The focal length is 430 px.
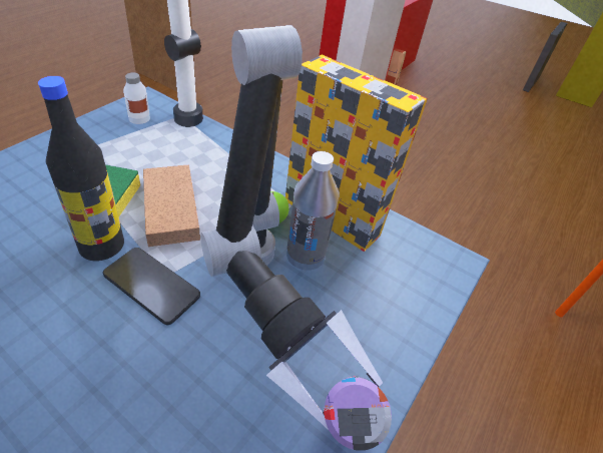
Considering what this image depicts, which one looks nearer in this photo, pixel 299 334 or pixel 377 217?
pixel 299 334

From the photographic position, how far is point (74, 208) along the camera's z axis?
60.8 centimetres

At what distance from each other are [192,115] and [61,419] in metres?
0.670

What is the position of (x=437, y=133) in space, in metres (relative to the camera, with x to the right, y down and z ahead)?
(0.765, -0.530, 2.491)

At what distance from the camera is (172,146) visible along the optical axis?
36.66 inches

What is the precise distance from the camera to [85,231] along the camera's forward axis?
0.641 m

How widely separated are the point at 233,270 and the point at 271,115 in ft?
0.626

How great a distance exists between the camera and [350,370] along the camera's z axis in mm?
616

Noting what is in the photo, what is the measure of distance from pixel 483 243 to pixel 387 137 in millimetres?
1452

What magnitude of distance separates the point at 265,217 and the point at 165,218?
0.197m

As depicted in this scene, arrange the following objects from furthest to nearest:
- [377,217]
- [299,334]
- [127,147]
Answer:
[127,147]
[377,217]
[299,334]

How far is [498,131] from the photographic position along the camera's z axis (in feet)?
8.439

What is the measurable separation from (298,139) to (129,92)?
452 millimetres

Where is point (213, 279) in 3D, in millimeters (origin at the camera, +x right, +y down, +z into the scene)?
(-143, 85, 695)

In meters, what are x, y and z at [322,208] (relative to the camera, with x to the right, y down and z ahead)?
(0.029, -0.026, 0.632)

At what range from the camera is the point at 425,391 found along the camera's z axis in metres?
1.403

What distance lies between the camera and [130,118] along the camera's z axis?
3.195 feet

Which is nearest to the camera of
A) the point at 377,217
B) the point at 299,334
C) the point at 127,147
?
the point at 299,334

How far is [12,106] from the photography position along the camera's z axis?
2254 mm

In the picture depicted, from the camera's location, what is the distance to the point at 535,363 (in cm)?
152.3

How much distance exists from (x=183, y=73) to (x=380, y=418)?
2.572 ft

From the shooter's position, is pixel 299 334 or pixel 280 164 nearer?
pixel 299 334
